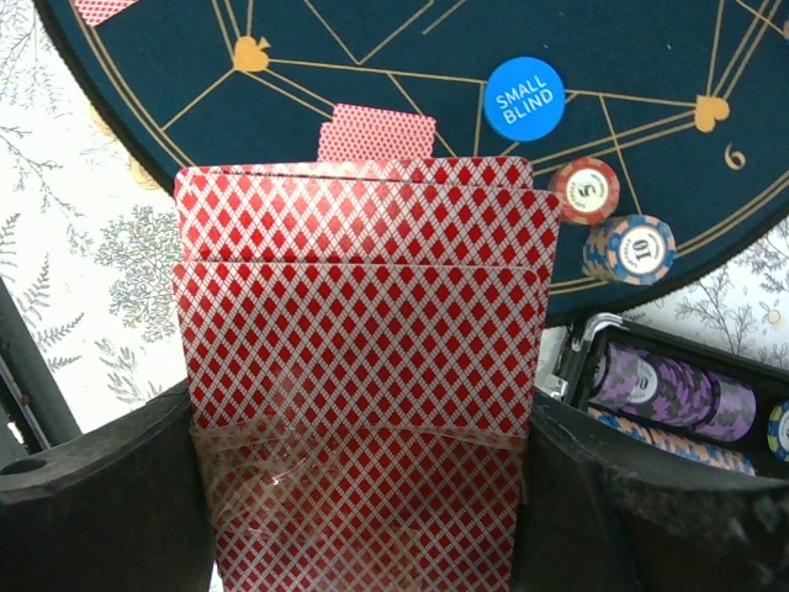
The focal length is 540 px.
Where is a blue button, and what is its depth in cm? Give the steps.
Location: (525, 86)
Edges: (521, 141), (528, 56)
Size in the image = sqrt((528 - 521)^2 + (141 - 56)^2) = 85 px
Actual size ≈ 5.1 cm
Distance = focal length * actual size / size in the image = 540 * 5.1 / 85 = 32.4 cm
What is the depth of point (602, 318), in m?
0.314
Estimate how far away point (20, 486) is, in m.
0.061
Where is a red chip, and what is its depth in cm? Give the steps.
Location: (583, 184)
Edges: (573, 160), (600, 222)
Size in the image = sqrt((600 - 573)^2 + (222 - 160)^2) = 68 px
Actual size ≈ 4.1 cm
Distance = focal length * actual size / size in the image = 540 * 4.1 / 68 = 32.6 cm
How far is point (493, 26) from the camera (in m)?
0.325
